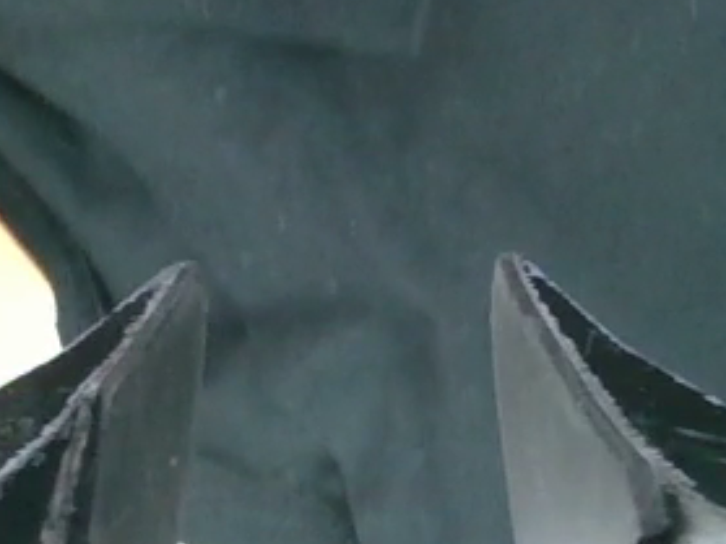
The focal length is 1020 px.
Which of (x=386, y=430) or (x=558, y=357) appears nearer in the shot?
(x=558, y=357)

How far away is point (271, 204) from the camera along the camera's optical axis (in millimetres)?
219

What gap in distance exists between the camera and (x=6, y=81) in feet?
0.701

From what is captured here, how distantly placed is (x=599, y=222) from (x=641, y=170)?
0.014 meters

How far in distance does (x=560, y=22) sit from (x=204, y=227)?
90mm

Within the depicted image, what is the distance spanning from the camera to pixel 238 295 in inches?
9.30

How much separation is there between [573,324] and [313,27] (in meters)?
0.096

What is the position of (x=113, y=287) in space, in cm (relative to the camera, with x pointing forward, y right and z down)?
(23.7, -5.8, 0.3)

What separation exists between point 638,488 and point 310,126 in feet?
0.466

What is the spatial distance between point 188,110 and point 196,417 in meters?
0.080

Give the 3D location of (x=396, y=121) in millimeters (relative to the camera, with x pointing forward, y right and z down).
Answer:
(203, 7, -30)

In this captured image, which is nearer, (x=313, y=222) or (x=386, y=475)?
(x=313, y=222)

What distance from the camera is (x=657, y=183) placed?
0.649 feet

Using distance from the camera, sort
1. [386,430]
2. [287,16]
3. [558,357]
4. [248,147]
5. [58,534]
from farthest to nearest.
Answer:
[386,430] → [248,147] → [287,16] → [558,357] → [58,534]

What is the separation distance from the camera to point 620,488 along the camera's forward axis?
8.0cm

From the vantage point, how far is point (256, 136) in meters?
0.210

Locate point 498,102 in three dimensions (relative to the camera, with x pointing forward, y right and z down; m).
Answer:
(0.195, 0.026, -0.033)

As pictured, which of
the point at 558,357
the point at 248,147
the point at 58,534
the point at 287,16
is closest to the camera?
the point at 58,534

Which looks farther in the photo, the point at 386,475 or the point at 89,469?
the point at 386,475

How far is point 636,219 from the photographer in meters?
0.203

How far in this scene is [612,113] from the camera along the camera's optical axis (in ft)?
0.627

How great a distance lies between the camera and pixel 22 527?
0.235 ft

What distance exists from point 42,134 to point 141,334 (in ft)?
0.392
